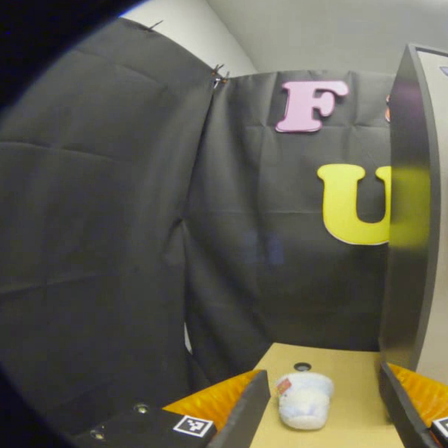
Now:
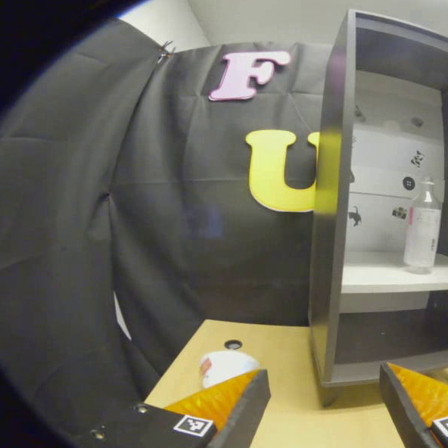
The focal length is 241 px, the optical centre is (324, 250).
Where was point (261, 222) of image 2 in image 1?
[335, 254]
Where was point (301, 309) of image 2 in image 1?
[371, 335]
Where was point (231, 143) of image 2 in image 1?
[303, 176]
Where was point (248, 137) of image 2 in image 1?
[320, 170]
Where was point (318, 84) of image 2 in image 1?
[378, 117]
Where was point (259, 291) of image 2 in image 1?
[331, 318]
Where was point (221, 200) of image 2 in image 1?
[296, 232]
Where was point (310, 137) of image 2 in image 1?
[378, 171]
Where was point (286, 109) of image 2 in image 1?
[352, 142]
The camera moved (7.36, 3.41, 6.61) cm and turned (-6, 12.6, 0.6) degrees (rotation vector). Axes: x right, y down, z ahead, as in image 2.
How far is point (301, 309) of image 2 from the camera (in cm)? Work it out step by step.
Same point in image 1: (371, 335)
Lens distortion: too large to triangulate
Estimated depth ≈ 100.3 cm
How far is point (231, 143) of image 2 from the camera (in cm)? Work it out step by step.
Same point in image 1: (303, 176)
Lens distortion: too large to triangulate
Estimated depth ≈ 84.0 cm
